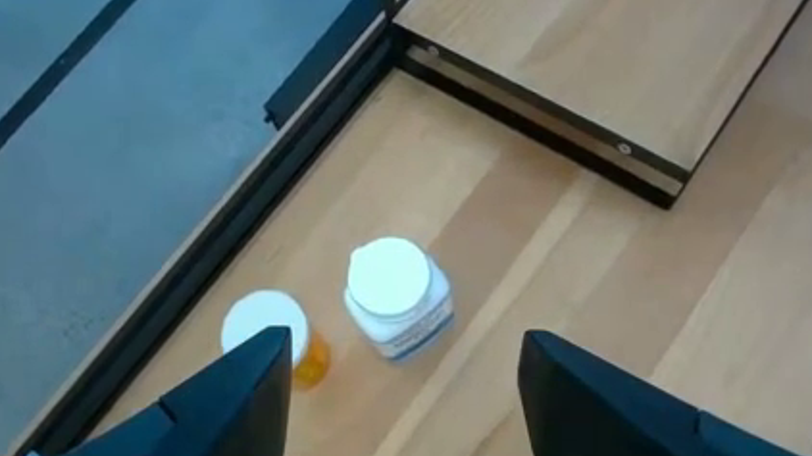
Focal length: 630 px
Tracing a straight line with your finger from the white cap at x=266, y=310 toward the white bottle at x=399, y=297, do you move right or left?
Right.

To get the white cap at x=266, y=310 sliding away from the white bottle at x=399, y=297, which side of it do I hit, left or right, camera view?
Right.

